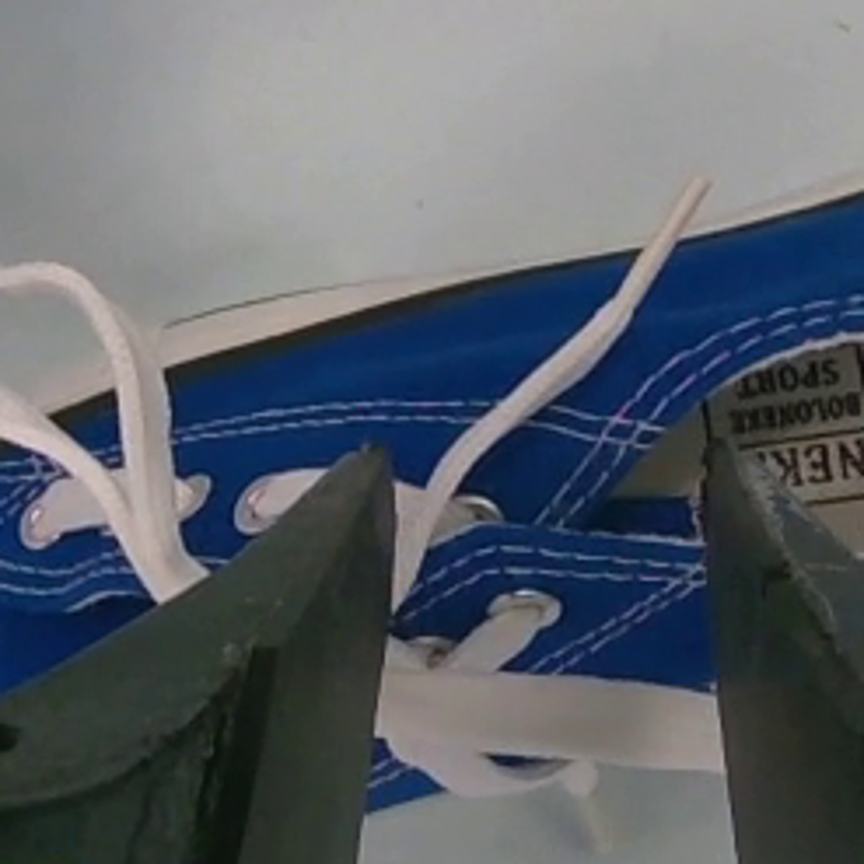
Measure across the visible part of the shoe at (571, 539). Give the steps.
Real span ≈ 7.1 cm
Edge pixels: (540, 264), (597, 765)
Span in pixels = √((597 − 540)² + (765 − 264)²) = 504 px
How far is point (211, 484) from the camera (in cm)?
19.9
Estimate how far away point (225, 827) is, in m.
0.079
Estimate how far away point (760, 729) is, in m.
0.117
